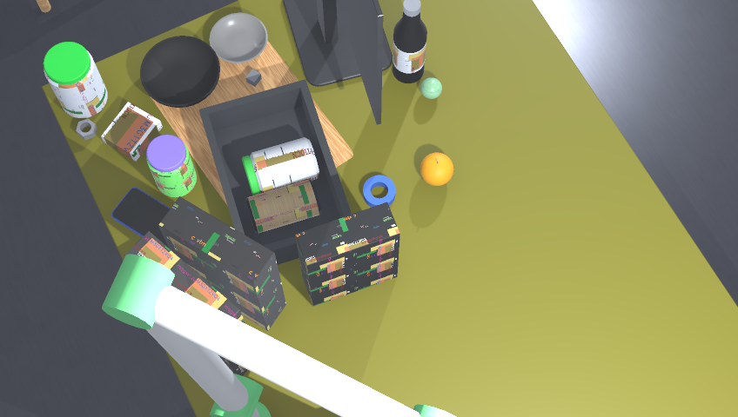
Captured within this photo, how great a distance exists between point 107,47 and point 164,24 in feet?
0.529

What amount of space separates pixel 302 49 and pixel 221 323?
0.970 meters

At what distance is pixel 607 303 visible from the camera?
79.44 inches

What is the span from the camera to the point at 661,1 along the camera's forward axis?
308.8 cm

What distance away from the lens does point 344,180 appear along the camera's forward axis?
210.6 cm

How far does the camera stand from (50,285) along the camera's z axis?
109.89 inches

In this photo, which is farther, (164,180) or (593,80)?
(593,80)

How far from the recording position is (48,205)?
2.869 m

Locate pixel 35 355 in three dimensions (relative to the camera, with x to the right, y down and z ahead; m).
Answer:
(-0.786, 0.347, 2.726)

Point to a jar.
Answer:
[75,79]

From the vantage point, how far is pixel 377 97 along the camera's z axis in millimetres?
1891

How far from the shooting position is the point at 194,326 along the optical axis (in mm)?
1323

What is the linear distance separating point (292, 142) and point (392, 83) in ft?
0.812

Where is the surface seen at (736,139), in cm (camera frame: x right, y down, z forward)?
(93.2, -17.5, 293.5)

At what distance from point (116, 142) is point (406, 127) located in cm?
53.2

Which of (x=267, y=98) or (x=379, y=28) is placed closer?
(x=379, y=28)

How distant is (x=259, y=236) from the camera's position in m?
2.062

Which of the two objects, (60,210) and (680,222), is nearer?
(680,222)
